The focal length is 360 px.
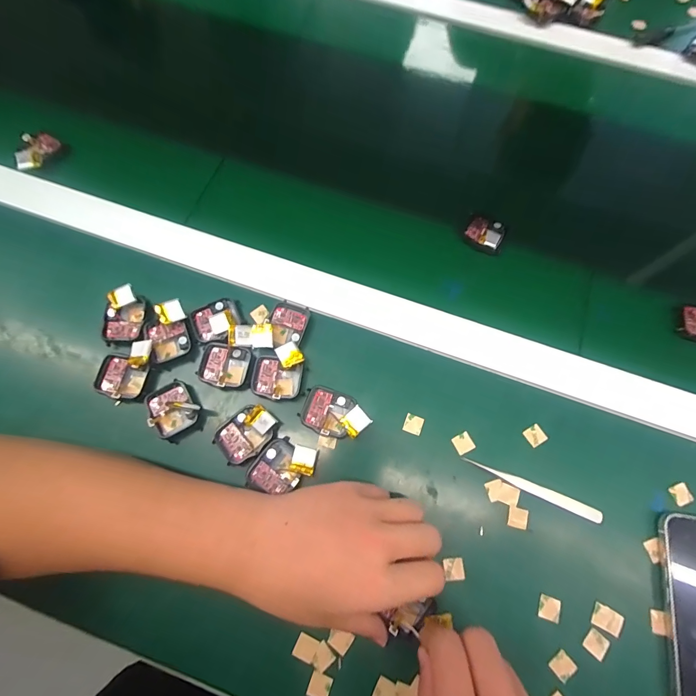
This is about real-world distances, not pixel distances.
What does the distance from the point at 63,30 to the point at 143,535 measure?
969mm

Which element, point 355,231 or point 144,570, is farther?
point 355,231

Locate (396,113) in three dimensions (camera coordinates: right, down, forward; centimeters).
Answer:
(12.2, -58.7, 90.7)

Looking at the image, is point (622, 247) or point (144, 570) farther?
point (622, 247)

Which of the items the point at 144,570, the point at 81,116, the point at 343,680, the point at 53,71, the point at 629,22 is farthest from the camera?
the point at 81,116

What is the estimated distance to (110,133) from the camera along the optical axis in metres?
0.946

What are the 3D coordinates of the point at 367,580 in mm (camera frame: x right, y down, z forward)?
(12, 143, 222)

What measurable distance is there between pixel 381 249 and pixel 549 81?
0.620 m

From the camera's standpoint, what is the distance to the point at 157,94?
1.060 meters

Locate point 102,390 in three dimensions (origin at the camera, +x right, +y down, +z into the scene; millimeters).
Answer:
(-213, 37, 314)

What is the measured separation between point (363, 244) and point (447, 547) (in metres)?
0.517

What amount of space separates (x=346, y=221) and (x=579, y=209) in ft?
2.228

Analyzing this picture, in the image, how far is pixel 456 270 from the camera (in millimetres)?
706

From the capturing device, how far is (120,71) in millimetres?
897

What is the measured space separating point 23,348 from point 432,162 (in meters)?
0.987

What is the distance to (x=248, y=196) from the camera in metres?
0.506

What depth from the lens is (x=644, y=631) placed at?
27.8 centimetres

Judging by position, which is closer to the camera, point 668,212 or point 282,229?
point 282,229

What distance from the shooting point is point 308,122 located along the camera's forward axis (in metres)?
0.812

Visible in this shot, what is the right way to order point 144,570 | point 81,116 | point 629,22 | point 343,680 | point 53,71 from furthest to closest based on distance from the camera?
point 81,116
point 53,71
point 629,22
point 343,680
point 144,570

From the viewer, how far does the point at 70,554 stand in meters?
0.226

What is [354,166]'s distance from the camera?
0.933 metres

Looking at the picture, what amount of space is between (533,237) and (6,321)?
1115 millimetres
